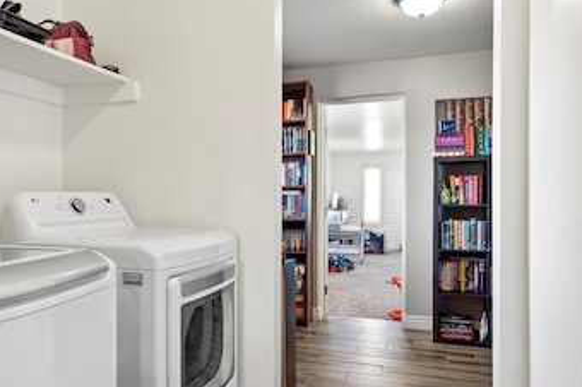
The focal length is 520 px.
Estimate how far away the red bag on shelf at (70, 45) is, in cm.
212.1
